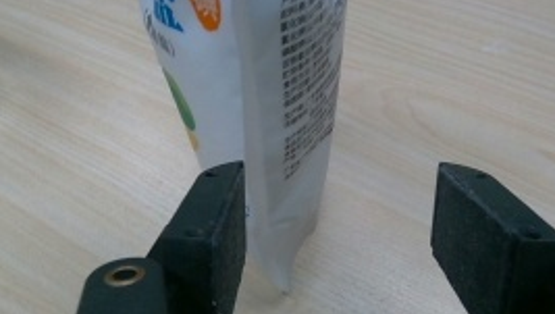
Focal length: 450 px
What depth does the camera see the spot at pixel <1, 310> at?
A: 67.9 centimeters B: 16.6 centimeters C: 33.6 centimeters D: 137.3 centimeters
B
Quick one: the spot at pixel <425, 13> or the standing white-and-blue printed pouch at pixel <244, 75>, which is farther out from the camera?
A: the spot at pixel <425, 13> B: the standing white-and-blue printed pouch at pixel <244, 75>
A
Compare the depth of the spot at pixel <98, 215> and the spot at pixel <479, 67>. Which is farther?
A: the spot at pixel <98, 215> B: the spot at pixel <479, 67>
B
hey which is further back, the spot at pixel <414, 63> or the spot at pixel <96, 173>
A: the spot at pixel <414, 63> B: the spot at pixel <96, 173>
A
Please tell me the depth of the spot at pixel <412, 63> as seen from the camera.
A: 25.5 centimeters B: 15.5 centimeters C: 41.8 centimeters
A
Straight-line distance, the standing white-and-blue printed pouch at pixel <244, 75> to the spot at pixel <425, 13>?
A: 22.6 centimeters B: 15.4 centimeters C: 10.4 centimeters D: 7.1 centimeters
A
